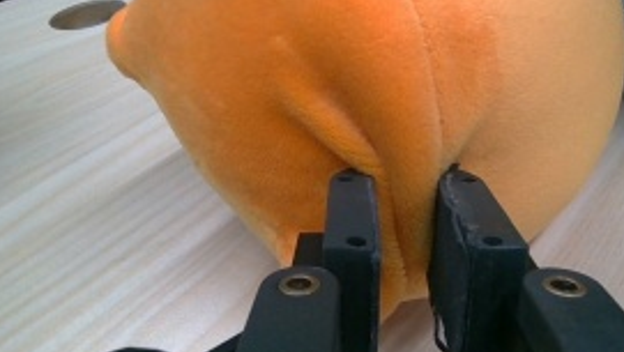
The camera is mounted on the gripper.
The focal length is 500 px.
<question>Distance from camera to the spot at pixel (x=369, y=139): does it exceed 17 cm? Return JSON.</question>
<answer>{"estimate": false}</answer>
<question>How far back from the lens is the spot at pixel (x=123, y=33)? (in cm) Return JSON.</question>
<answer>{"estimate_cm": 14.8}</answer>
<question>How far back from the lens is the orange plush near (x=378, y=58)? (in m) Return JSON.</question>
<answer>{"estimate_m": 0.100}</answer>
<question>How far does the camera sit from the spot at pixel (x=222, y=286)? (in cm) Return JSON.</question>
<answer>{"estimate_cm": 15.9}</answer>
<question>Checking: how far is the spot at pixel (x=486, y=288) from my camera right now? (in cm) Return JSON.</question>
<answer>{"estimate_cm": 7.2}</answer>
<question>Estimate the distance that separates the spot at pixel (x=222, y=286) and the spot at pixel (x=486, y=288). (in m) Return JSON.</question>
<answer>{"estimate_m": 0.104}</answer>
